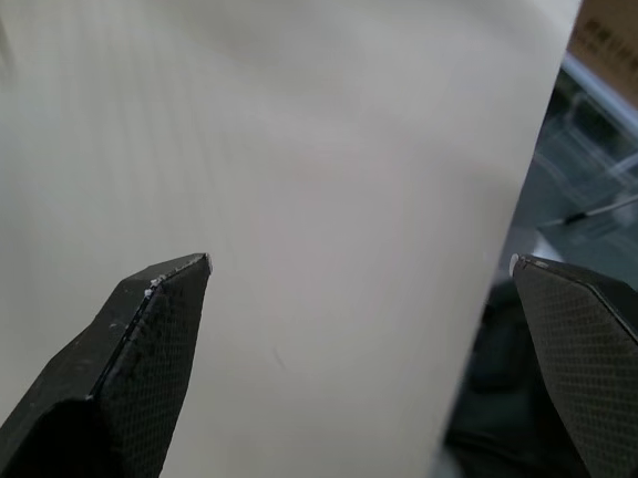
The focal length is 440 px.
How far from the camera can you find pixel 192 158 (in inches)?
7.58

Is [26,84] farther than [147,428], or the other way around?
[26,84]

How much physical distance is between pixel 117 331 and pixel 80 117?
0.496 ft

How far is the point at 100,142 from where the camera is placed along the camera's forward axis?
18.1 cm

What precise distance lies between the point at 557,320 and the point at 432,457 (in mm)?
106

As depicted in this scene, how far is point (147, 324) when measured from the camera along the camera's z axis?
2.68 inches

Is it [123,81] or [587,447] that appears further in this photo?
[123,81]

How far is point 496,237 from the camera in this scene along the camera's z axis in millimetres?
242

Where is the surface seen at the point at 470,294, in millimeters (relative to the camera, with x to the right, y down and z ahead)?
(75, 28, 218)

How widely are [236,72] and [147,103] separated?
0.050m

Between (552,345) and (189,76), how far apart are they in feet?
0.637

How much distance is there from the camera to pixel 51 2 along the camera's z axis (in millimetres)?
203

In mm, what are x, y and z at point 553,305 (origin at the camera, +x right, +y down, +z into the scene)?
(46, 13, 85)

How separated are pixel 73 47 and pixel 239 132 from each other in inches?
3.24

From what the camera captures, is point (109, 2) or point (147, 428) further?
point (109, 2)

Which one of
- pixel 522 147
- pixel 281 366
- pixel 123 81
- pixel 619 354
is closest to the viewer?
pixel 619 354

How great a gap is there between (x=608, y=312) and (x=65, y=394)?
79mm

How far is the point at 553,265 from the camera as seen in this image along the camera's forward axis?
3.46 inches

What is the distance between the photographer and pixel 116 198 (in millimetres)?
172

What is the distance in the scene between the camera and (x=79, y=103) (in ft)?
0.606

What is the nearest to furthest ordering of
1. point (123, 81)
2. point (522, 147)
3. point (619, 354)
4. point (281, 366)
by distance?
1. point (619, 354)
2. point (281, 366)
3. point (123, 81)
4. point (522, 147)

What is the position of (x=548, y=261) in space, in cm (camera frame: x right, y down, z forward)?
(4.8, 0.5, 9.0)

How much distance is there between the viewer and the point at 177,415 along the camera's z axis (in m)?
0.081
